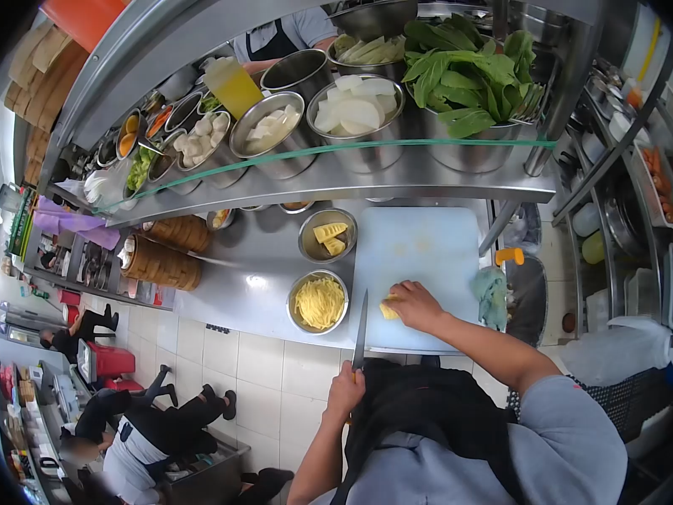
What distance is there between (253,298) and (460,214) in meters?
0.70

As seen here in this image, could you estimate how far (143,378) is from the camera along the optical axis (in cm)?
179.3

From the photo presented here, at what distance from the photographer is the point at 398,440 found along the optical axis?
314mm

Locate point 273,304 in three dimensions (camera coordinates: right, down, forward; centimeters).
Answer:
(-20.4, 16.9, 81.1)

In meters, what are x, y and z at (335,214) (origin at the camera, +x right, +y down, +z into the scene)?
(-0.002, -0.112, 0.754)

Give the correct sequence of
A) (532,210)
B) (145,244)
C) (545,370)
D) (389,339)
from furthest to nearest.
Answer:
(532,210), (145,244), (389,339), (545,370)

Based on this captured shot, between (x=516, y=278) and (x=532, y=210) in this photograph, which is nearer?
(x=532, y=210)

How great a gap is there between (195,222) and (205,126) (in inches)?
24.73

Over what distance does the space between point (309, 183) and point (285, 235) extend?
0.46m

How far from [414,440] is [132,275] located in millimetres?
897

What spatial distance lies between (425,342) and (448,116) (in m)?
0.55

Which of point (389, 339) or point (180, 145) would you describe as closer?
point (180, 145)

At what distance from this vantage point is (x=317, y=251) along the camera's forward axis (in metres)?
0.77

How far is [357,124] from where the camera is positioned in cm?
25.5

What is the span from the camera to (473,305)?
1.925 feet

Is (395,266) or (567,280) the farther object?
(567,280)

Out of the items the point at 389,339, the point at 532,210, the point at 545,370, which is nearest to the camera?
the point at 545,370

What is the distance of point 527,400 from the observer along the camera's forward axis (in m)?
0.25

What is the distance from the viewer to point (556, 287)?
1156 mm

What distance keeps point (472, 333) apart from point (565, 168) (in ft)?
4.97

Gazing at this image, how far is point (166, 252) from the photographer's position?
0.78 meters

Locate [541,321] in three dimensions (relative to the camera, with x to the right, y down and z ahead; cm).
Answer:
(84.1, 27.9, 79.2)

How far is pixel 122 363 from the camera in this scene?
1825 millimetres
